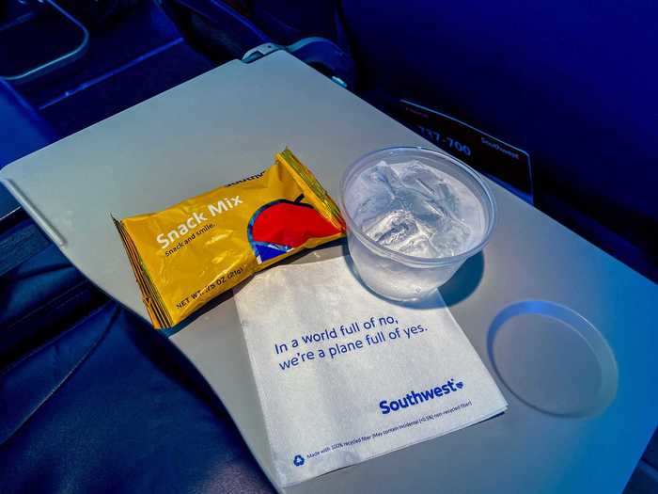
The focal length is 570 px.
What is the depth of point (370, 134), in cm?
40.8
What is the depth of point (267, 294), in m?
0.33
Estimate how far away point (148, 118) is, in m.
0.42
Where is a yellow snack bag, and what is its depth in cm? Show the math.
Pixel: (227, 237)
Endpoints: (136, 278), (324, 190)
Size in the image = √((324 − 136)² + (278 − 190)²) = 208 px
Actual size ≈ 12.3 cm
Distance = focal length × actual size ÷ size in the image = 570 × 12.3 ÷ 208 = 33.7 cm
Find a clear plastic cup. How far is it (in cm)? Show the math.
Pixel: (400, 264)
Endpoints: (382, 294), (444, 153)
Size in the image = √((444 − 382)² + (294 − 153)²) = 154 px
Actual size ≈ 8.8 cm
Distance = focal length × actual size ÷ size in the image = 570 × 8.8 ÷ 154 = 32.6 cm
